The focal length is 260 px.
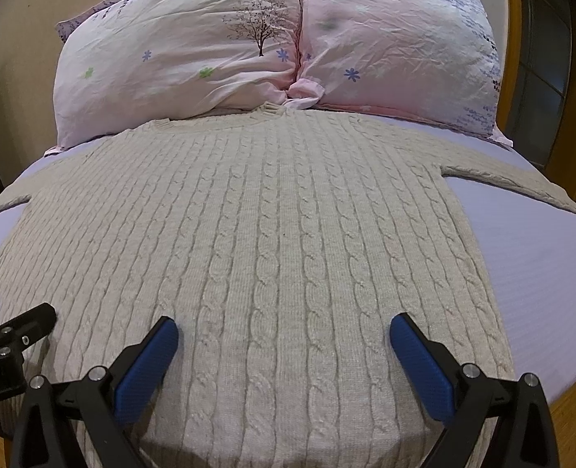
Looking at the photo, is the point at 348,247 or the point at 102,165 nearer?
the point at 348,247

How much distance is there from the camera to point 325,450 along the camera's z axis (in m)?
0.071

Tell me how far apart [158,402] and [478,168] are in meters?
0.381

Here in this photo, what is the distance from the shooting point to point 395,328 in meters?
0.103

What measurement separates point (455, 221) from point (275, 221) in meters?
0.140

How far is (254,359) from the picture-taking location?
9.9cm

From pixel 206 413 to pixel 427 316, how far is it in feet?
0.381

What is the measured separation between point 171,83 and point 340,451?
0.459 m

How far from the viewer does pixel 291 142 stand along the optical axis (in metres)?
0.267

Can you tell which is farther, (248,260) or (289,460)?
(248,260)

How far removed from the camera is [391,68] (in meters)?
0.326

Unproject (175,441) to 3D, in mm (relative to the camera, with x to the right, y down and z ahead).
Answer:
(-46, 84, 70)

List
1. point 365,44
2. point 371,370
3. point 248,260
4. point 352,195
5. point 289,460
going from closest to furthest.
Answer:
point 289,460 → point 371,370 → point 248,260 → point 352,195 → point 365,44

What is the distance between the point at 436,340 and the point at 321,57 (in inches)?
16.31

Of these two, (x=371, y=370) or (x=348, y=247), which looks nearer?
(x=371, y=370)

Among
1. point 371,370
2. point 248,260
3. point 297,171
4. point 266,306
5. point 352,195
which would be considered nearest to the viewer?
point 371,370

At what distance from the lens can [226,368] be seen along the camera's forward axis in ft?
0.315

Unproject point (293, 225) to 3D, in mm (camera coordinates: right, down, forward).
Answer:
(4, -6, 166)

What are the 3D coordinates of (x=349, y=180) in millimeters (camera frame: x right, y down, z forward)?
(52, -46, 209)

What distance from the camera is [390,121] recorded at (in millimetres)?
369

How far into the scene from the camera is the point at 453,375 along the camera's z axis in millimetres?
59

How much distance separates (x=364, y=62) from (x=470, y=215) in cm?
29.9

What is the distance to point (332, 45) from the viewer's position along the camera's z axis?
0.319 meters
